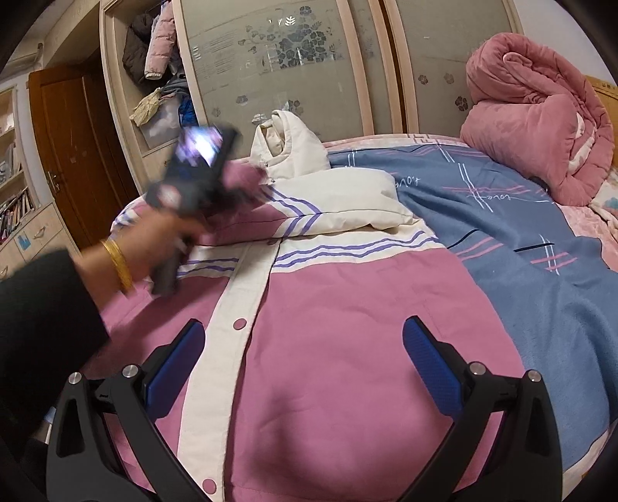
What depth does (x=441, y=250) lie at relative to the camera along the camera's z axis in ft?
0.829

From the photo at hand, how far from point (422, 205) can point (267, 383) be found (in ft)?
1.265

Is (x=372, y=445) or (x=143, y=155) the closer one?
(x=372, y=445)

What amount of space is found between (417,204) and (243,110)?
3.129 ft

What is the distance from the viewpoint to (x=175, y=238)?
238 mm

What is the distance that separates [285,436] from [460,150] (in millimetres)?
890

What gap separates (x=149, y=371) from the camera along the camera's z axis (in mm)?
65

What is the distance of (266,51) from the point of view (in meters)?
0.780

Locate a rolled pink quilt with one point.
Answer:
(541, 124)

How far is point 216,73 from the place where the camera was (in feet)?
2.759

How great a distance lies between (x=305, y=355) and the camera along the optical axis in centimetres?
18.4

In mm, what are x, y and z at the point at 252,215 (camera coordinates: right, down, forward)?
(-84, -58, 366)

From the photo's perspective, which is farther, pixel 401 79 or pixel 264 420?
pixel 401 79

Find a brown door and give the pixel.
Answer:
(70, 155)

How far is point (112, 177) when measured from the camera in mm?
1647

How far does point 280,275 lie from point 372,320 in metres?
0.130

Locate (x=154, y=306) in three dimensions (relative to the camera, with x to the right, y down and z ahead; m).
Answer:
(-0.203, 0.074, 0.267)

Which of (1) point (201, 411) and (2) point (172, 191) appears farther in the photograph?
(2) point (172, 191)

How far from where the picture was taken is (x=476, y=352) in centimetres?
14.3

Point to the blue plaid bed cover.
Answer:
(522, 232)
